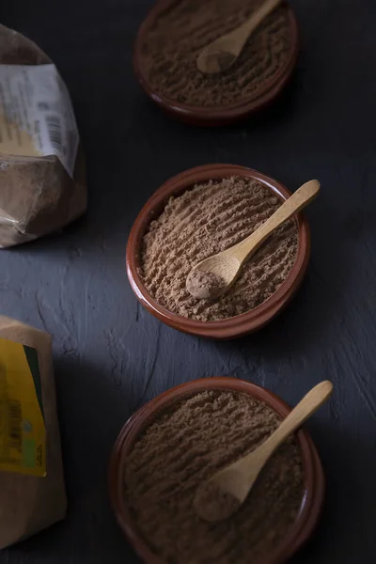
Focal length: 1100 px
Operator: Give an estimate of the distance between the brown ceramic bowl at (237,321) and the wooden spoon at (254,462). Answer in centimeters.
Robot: 9.3cm.
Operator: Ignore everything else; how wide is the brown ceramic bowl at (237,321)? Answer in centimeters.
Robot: 11.6cm.
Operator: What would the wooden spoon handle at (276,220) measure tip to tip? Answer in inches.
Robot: 2.8in.
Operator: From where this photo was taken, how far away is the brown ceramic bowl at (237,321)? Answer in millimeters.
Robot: 685mm.
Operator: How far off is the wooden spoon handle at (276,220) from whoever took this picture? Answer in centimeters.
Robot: 70.0cm.
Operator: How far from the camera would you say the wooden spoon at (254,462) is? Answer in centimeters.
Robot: 64.1cm.
